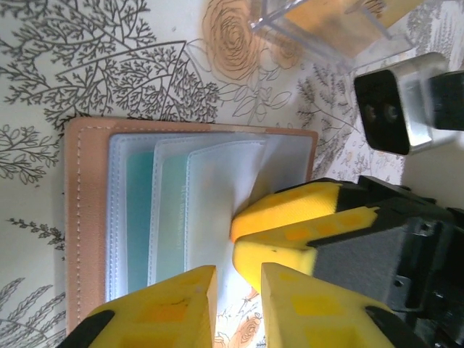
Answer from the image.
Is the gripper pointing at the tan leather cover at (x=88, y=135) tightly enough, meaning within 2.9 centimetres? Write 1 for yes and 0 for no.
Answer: 0
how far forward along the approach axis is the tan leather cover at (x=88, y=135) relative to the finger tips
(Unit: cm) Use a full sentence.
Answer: Counting only the direction the gripper points, the tan leather cover at (x=88, y=135) is ahead of the jaw tips by 2.1 centimetres.
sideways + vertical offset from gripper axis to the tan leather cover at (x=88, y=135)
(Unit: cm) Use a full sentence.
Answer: The alignment correction needed for the tan leather cover at (x=88, y=135) in the gripper's frame is 5.1 centimetres to the left and 4.2 centimetres up.
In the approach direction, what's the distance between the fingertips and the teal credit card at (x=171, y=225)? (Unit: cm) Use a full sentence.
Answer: For the fingertips to be even with the teal credit card at (x=171, y=225), the arm must advance 3.3 centimetres.
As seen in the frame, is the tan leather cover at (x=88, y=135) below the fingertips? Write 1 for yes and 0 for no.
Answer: 0.
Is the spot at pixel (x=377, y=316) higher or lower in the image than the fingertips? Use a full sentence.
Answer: The spot at pixel (x=377, y=316) is lower in the image.
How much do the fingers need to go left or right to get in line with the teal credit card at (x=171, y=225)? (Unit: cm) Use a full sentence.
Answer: Relative to the jaws, the side-to-side position of the teal credit card at (x=171, y=225) is 3.0 centimetres to the left.
